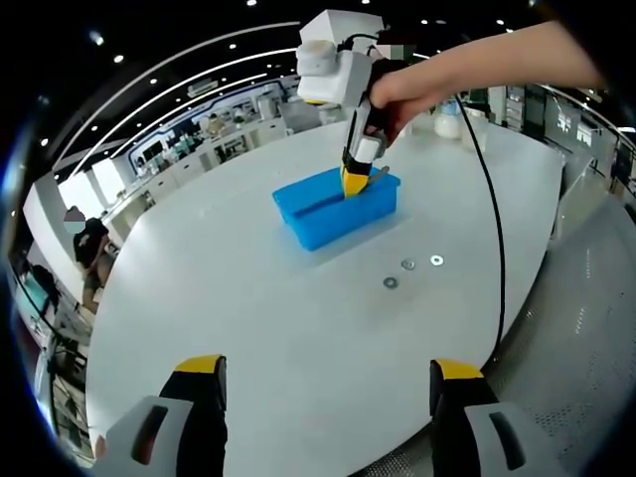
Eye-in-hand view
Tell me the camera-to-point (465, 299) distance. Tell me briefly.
Estimated at 187 millimetres.
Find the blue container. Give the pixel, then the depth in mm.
(333, 228), 268 millimetres
